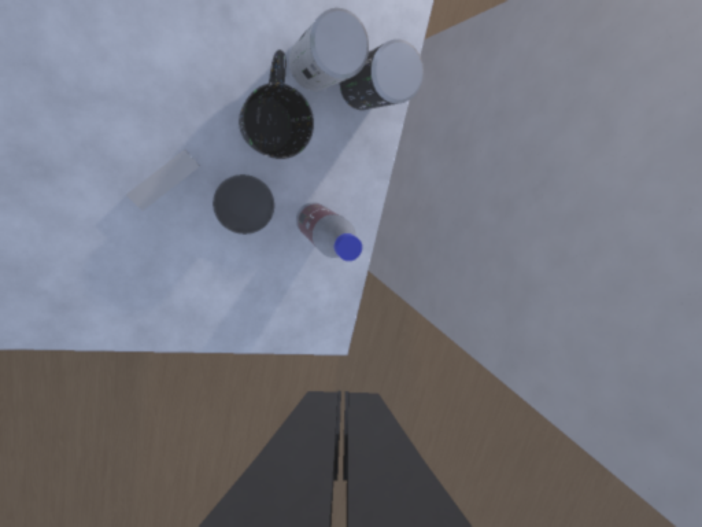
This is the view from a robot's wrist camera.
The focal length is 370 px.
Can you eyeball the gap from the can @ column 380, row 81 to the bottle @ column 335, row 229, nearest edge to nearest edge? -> 144 millimeters
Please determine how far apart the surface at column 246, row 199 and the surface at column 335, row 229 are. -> 163 millimeters
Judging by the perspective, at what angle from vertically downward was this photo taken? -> 27°
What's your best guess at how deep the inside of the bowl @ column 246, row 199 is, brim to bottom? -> 21 millimeters
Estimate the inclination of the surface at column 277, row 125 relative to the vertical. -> 90°
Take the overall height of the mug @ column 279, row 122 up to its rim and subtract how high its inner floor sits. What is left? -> 101 millimeters
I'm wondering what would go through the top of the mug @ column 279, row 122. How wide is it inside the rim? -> 75 millimeters
